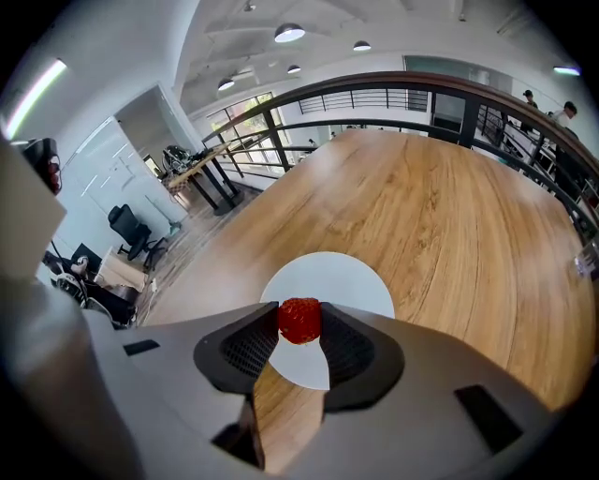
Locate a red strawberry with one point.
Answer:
(300, 321)

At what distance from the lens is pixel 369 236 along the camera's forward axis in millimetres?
210

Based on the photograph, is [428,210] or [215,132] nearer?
[428,210]

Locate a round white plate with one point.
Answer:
[348, 278]

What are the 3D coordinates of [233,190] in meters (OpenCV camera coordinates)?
(-1.064, -0.804, 2.073)

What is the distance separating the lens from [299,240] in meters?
0.245

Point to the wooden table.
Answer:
(450, 217)

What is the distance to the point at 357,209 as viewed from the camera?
0.813 ft

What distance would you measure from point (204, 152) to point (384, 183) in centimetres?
203.3

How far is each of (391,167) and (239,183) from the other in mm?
2368

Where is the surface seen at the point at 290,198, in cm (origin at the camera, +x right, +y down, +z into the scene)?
(-2.3, -10.0, 32.3)

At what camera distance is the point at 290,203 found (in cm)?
31.1

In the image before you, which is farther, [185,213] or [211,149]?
[185,213]

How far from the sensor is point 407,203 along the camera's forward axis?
0.220 m

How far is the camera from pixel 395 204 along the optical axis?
22.7 cm

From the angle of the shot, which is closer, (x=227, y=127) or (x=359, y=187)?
(x=359, y=187)

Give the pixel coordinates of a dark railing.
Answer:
(468,95)

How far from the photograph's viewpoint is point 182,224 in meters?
2.295

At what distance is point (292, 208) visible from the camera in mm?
299

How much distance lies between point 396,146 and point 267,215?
0.434 metres

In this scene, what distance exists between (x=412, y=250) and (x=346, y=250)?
0.320 feet
